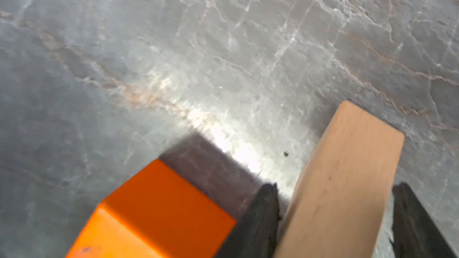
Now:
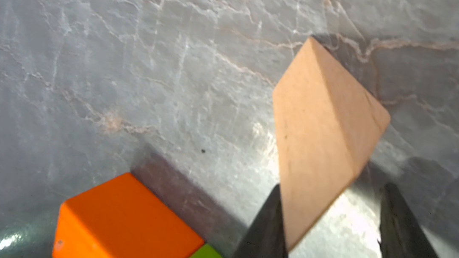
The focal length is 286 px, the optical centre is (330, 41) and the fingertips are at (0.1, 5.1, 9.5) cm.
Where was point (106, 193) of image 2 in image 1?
[145, 189]
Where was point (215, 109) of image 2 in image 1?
[314, 115]
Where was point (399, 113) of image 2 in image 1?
out of view
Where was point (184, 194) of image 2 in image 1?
[244, 194]
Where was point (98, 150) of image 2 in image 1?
[103, 123]
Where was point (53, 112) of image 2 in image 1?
[11, 56]
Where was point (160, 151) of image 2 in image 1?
[218, 143]
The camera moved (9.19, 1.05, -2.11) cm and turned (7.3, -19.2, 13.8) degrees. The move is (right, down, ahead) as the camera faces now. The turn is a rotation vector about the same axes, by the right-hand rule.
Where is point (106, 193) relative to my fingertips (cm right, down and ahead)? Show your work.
Same point in image 1: (145, 189)
Lens distortion: small
With the camera's turn undone = (145, 189) rotated by (-7.3, 19.2, -13.8) degrees = (291, 244)
Disparity in x = 291 − 106 = 185 px
Pixels from centre = 291 − 330 = -39 px
Depth = (focal length × move right − pixels from centre × move ahead) / disparity = (286 × 9.19 − (-39) × (-2.11)) / 185 = (2628.34 − 82.29) / 185 = 2546.05 / 185 = 13.8 cm
Right of the camera ≈ -10.8 cm
Down from the camera ≈ 6.9 cm
From the fingertips = (right, down, depth) − fingertips = (-10.8, 6.9, 13.8) − (0.1, 5.1, 9.5) = (-10.9, 1.8, 4.3) cm
Would closing now pinch that exact spot? no
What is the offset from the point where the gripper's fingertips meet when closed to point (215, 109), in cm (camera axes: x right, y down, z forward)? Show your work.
Same point in image 1: (314, 115)
Lens distortion: small
With the camera's turn undone = (314, 115) rotated by (-7.3, 19.2, -13.8) degrees = (438, 150)
Disparity in x = 438 − 215 = 223 px
Pixels from centre = 438 − 330 = 108 px
Depth = (focal length × move right − pixels from centre × move ahead) / disparity = (286 × 9.19 − 108 × (-2.11)) / 223 = (2628.34 − (-227.88)) / 223 = 2856.22 / 223 = 12.8 cm
Right of the camera ≈ -5.2 cm
Down from the camera ≈ 2.9 cm
From the fingertips = (right, down, depth) − fingertips = (-5.2, 2.9, 12.8) − (0.1, 5.1, 9.5) = (-5.3, -2.2, 3.3) cm
Would closing now pinch that exact spot? no
